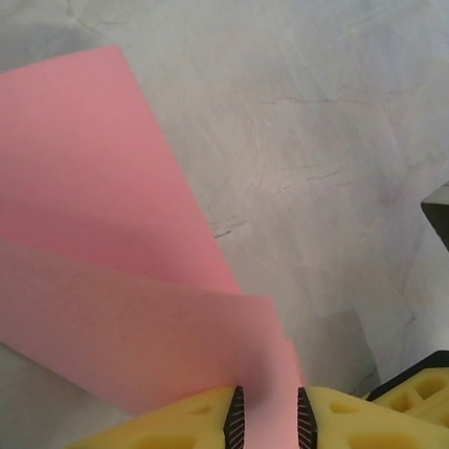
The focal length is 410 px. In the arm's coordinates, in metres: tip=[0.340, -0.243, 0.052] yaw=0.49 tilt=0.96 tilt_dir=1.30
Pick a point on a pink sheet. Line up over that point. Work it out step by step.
Pink sheet: pixel (81, 256)
Where the gripper would land: (185, 392)
Error right in the picture ≈ -0.034 m
Error up in the picture ≈ 0.035 m
Picture right, in the arm's axes = (cos(yaw), sin(yaw)) = (cos(0.49), sin(0.49)) = (0.882, 0.471)
Picture up, in the arm's axes = (-sin(yaw), cos(yaw)) = (-0.471, 0.882)
Move = error right × picture right + error up × picture up = -0.034 × (0.882, 0.471) + 0.035 × (-0.471, 0.882) = (-0.046, 0.015) m
New position = tip + move = (0.340, -0.243) + (-0.046, 0.015) = (0.294, -0.228) m
Distance to move = √((-0.046)² + 0.015²) = 0.048 m
Lined up already (within 0.02 m)? 0.048 ≥ 0.02, so no
